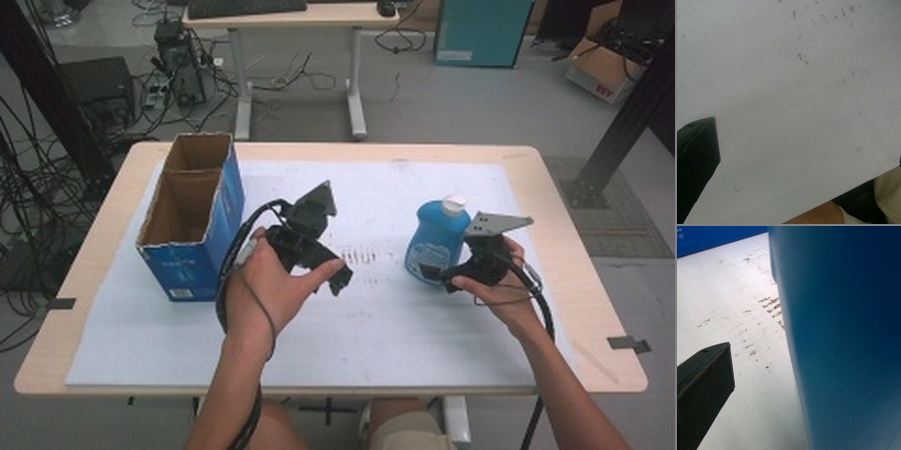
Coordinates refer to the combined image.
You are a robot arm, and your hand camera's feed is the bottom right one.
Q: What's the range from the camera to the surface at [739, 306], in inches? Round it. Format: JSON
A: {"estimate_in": 10}
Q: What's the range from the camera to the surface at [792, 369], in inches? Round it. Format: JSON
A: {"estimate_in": 7}
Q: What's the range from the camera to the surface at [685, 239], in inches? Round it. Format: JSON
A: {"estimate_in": 13}
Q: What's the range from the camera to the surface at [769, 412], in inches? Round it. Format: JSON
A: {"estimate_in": 6}
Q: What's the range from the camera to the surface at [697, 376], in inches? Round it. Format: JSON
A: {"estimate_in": 3}
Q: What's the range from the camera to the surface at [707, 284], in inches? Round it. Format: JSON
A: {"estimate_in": 11}
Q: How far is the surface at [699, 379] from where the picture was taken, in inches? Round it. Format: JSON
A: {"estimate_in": 3}
